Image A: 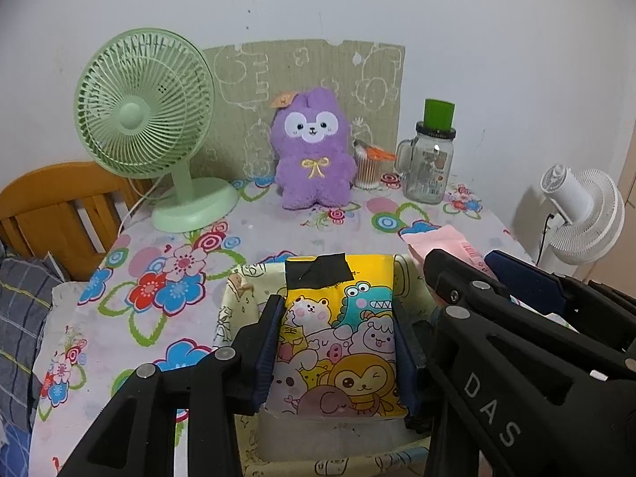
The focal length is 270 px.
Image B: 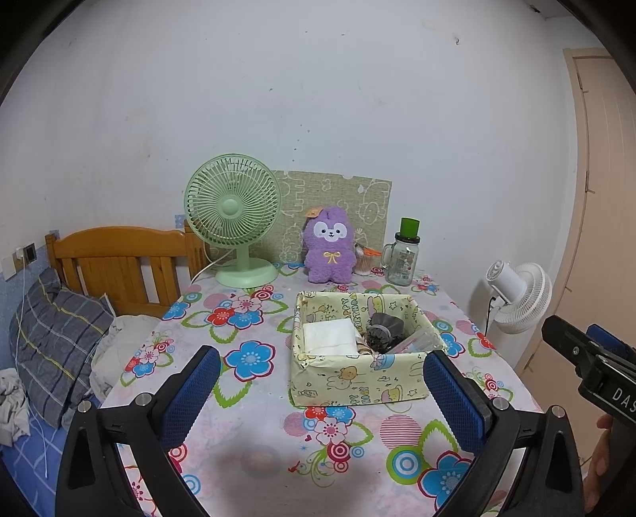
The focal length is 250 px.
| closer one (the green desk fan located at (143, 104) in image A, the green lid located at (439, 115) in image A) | green desk fan |
